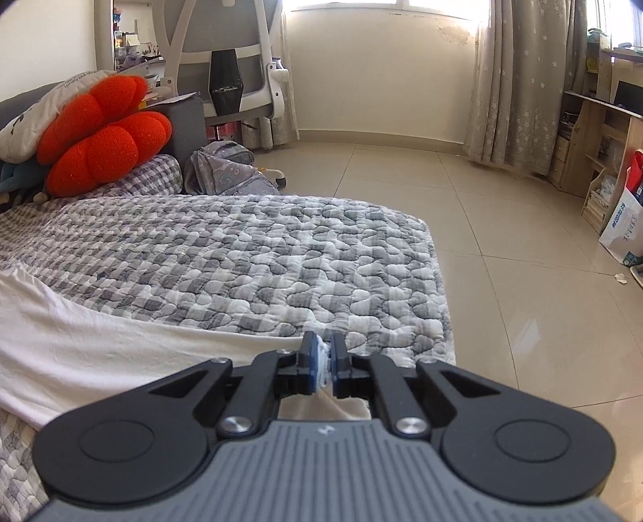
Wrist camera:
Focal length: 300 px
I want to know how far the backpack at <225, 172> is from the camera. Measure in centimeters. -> Depth: 80.1 cm.
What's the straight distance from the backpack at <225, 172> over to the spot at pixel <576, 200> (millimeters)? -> Straight line: 2097 mm.
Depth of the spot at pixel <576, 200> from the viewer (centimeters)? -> About 144.5 cm.
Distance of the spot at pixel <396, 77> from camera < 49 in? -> no
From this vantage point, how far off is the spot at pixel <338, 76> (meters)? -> 1.814 m or so.
